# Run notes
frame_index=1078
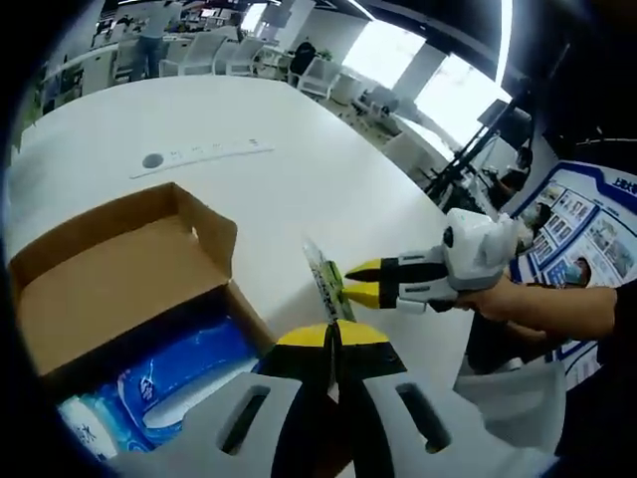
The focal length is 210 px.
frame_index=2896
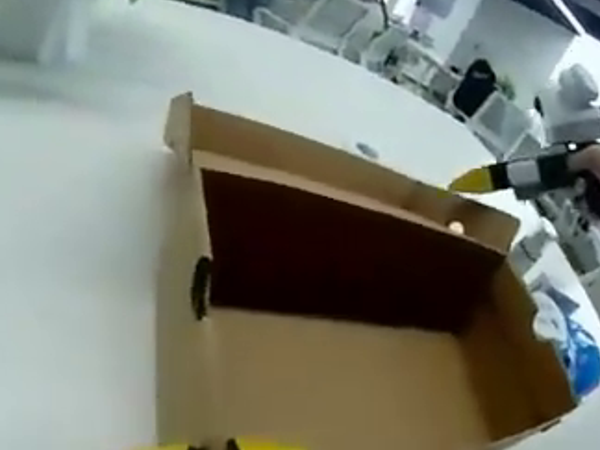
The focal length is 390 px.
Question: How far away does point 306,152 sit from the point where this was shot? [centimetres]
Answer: About 38.0 centimeters.

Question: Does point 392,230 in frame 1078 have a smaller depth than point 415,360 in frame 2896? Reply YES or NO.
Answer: NO.

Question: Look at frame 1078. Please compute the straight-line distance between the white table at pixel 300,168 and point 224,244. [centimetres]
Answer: About 30.7 centimeters.

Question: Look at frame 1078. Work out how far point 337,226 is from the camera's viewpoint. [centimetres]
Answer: About 35.3 centimeters.

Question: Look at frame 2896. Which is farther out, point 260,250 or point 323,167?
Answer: Point 323,167.

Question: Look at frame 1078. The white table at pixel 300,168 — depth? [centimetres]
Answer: About 40.8 centimeters.

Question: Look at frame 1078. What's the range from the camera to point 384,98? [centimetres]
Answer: About 355.1 centimeters.

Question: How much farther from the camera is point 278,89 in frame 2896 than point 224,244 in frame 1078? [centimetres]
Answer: 47.3 centimeters.

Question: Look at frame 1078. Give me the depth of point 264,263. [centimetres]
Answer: About 24.9 centimeters.

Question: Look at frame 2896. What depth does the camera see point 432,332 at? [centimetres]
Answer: About 33.5 centimeters.

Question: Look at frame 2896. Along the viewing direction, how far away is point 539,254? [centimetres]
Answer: About 39.4 centimeters.

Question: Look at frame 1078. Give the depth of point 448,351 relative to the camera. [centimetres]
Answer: About 28.6 centimeters.

